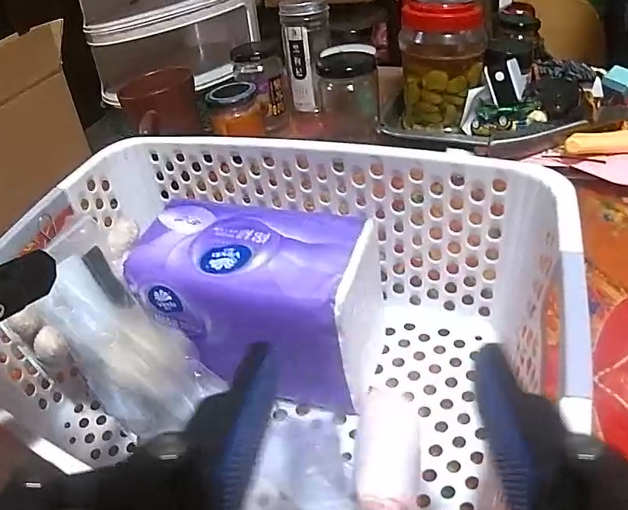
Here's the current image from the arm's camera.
What distance is pixel (237, 252) from the camera at (millimeters)?
Answer:
230 millimetres
What distance is pixel (181, 222) from the camera at (millimeters)?
Answer:
254 millimetres
What distance is pixel (177, 204) from the camera at (millimeters)?
Answer:
266 millimetres
What distance is pixel (487, 55) from the camera at (millimeters)?
Answer:
456 millimetres
What distance is pixel (225, 324) from the camera at (millimeters)?
Answer:
227 millimetres
What distance is pixel (283, 73) from the camera at (millimeters)?
Answer:
537 millimetres
Please estimate how far pixel (181, 222) lies from pixel (237, 252). Use millimeters.
Answer:
46 millimetres
Pixel (487, 55) and pixel (380, 344): distance (millimeters)?
Answer:
350 millimetres
